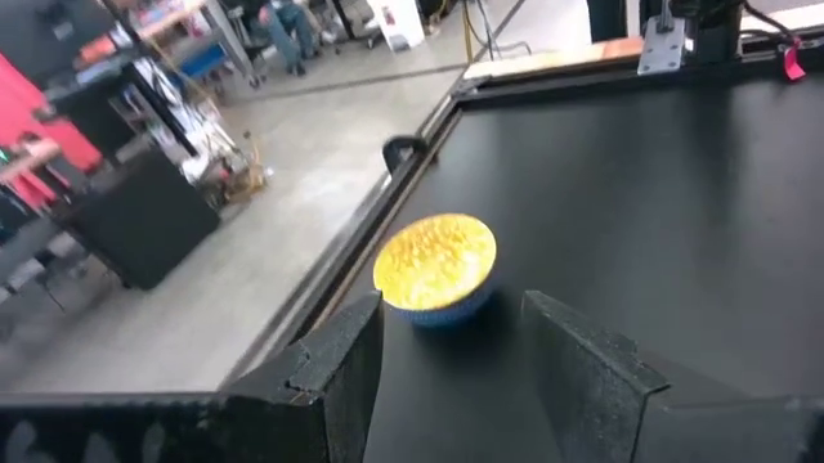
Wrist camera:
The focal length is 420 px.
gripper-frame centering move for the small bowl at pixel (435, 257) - 1cm right; 12cm down
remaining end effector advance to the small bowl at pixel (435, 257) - 32cm
